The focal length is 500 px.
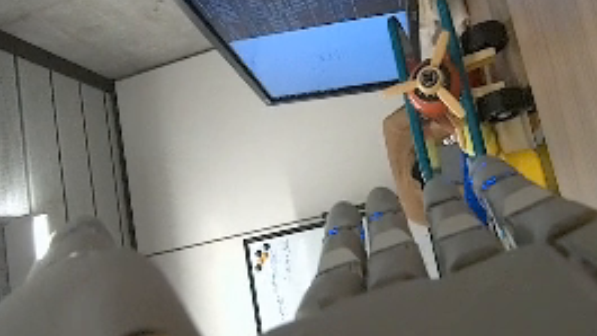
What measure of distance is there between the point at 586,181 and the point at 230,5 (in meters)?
0.57

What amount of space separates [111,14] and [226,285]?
1.20 m

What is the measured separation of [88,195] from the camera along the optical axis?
2.19m

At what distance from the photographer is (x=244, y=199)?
2.37m

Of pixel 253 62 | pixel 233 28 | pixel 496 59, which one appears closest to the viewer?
pixel 496 59

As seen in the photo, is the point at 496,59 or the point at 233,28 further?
the point at 233,28

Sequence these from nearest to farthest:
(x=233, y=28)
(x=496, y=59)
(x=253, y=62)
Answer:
(x=496, y=59), (x=233, y=28), (x=253, y=62)

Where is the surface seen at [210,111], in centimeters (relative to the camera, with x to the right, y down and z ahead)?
(-44.2, -25.9, 245.6)

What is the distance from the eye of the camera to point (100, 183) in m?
2.27

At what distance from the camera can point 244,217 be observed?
2.35m

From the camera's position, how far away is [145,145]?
2.50 m

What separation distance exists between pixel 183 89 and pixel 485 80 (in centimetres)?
194.7

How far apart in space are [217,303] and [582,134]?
2114 millimetres

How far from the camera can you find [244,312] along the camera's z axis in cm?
229.3

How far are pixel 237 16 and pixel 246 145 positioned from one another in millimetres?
1592

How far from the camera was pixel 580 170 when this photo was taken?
1.351 ft

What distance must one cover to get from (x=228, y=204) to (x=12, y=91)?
1.01m

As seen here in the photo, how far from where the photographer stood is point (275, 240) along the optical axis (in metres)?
2.11

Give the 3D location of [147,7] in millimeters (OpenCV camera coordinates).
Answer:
(-604, -585, 1948)

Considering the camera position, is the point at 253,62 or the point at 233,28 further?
the point at 253,62

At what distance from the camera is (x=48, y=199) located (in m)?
1.96

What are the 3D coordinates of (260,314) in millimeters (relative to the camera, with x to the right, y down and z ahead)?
(-168, 568, 2124)
